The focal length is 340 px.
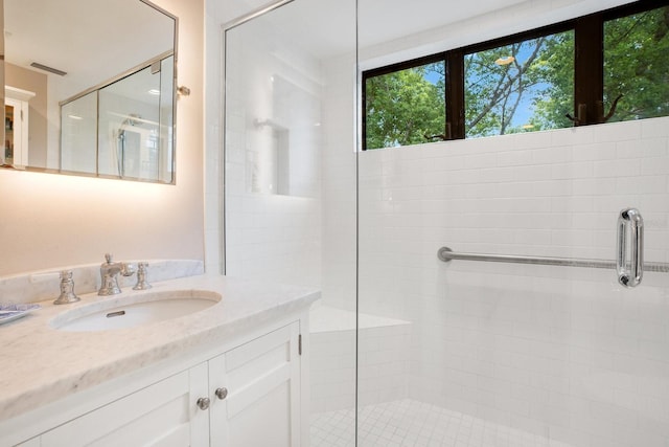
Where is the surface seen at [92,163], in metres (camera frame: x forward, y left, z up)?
(1.13, 0.80, 0.20)

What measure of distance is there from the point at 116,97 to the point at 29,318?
2.57ft

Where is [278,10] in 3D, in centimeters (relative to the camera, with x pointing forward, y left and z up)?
(186, 31, 116)

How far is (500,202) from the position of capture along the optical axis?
1857 millimetres

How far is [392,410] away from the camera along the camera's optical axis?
1.87 m

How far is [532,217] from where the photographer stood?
1.78 m

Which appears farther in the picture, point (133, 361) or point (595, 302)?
point (595, 302)

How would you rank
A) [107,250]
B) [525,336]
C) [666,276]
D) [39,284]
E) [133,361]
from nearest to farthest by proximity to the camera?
1. [133,361]
2. [39,284]
3. [107,250]
4. [666,276]
5. [525,336]

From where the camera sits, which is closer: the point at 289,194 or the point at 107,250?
the point at 107,250

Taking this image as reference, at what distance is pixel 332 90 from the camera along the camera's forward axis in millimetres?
2248

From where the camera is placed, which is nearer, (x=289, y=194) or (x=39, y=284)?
(x=39, y=284)

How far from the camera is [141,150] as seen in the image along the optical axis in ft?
4.22

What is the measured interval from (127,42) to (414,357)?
6.79 feet

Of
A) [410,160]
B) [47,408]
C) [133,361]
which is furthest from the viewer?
[410,160]

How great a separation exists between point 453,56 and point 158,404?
2261mm

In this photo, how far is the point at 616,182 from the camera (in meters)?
1.58

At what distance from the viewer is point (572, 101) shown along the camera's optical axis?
69.2 inches

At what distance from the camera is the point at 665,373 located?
1490 millimetres

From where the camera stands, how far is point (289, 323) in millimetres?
1022

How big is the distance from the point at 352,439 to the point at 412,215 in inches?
49.2

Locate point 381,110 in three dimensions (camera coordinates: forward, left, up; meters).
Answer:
(2.25, -0.31, 0.74)

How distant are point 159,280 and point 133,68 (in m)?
0.79

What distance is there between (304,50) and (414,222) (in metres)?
1.29
